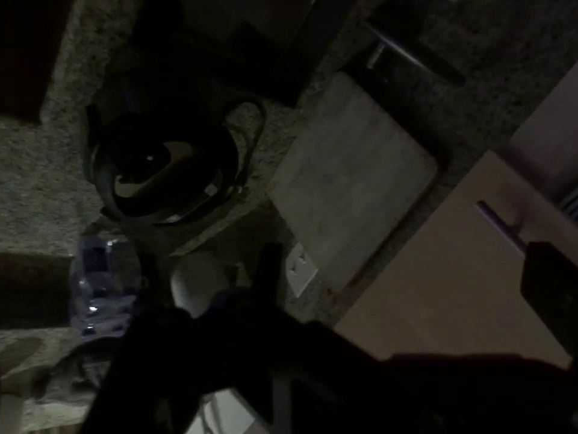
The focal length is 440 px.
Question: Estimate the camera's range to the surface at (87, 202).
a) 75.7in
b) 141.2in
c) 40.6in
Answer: c

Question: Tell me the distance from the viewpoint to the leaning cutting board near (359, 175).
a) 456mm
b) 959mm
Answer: b

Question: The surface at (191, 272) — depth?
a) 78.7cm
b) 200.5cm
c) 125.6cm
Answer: c

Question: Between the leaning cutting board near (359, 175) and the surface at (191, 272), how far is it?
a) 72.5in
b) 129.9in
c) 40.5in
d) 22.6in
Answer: d

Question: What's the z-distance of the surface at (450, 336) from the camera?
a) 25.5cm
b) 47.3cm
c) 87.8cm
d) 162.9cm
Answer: b

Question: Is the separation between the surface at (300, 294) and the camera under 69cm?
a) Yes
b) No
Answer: b

